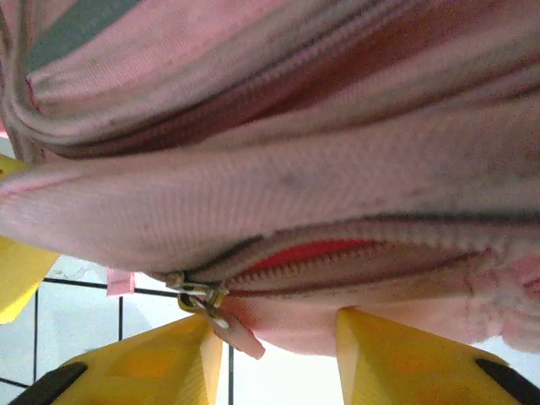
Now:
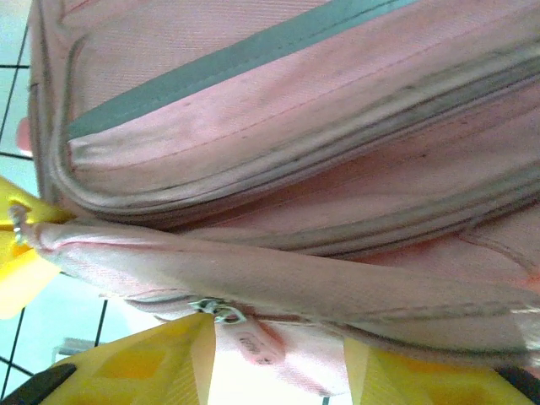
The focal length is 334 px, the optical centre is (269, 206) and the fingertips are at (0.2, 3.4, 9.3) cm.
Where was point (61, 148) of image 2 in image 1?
[18, 85]
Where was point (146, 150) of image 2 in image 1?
[130, 64]
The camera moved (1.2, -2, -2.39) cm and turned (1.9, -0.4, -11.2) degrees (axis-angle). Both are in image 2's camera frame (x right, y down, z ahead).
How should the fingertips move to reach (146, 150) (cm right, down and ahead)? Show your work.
In image 1: (130, 64)
Lens distortion: small
With the camera's turn undone = (130, 64) rotated by (-1.9, 0.4, 11.2) degrees = (163, 54)
Parallax in y = 54 - 150 = -96 px
Pixels from centre = 54 - 206 = -152 px
Depth = (focal length × move down - pixels from centre × move ahead) / parallax = (334 × (-2) - (-152) × (-2.39)) / (-96) = (-668 - 363.28) / (-96) = -1031.28 / (-96) = 10.7 cm
Right of the camera = (x - centre x) × depth / focal length = (146 - 269) × 10.7 / 334 = -3.9 cm
Down from the camera = (y - centre y) × depth / focal length = (150 - 206) × 10.7 / 334 = -1.8 cm
Offset = (right, down, depth) - fingertips = (-3.9, -1.8, 10.7) - (0.2, 3.4, 9.3) = (-4.1, -5.2, 1.4) cm
Is that point where the fingertips would close? no
